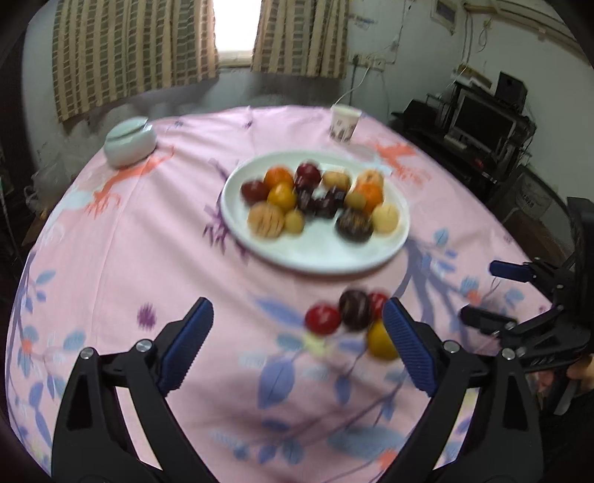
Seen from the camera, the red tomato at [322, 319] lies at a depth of 0.188 meters.
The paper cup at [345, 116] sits 0.447 meters from the camera.
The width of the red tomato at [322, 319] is 0.031 meters.
